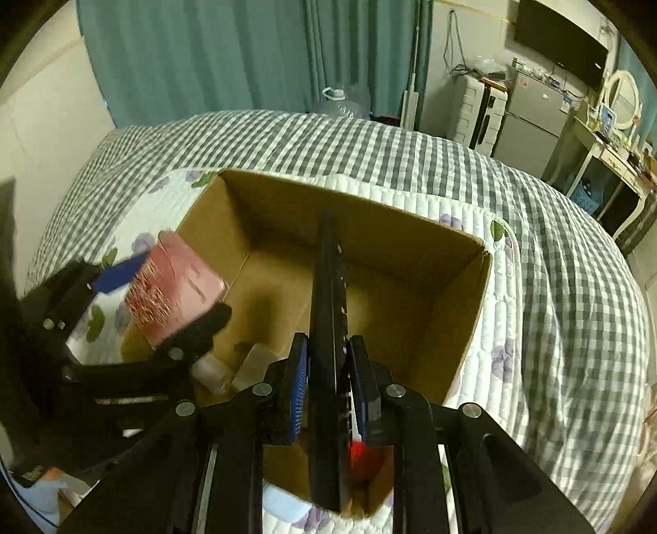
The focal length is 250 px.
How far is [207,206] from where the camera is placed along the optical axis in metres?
0.195

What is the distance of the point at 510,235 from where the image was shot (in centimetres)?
24.9

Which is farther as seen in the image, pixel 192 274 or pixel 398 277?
pixel 398 277

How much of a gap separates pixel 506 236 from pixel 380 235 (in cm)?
19.0

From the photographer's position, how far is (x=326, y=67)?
1.524 m

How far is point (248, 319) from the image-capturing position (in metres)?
0.250

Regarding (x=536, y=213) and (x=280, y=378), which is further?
(x=536, y=213)

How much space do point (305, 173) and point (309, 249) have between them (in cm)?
13.0

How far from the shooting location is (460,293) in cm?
16.1

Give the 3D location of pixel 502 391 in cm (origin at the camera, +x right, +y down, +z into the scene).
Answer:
(16.4, 10.9, 17.9)

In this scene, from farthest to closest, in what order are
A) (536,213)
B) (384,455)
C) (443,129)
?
1. (443,129)
2. (536,213)
3. (384,455)

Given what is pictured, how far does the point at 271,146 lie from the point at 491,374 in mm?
429

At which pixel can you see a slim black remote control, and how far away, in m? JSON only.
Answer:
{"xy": [327, 296], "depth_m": 0.121}

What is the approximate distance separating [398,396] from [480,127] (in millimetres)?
1650

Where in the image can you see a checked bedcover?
(575, 287)

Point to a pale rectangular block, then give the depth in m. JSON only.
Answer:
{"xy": [256, 366], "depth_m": 0.211}

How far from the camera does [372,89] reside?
1.572m

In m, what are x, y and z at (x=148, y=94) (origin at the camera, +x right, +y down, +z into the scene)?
(-0.744, -0.749, 0.634)

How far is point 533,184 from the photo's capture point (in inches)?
11.85

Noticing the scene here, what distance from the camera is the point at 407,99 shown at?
5.024 ft
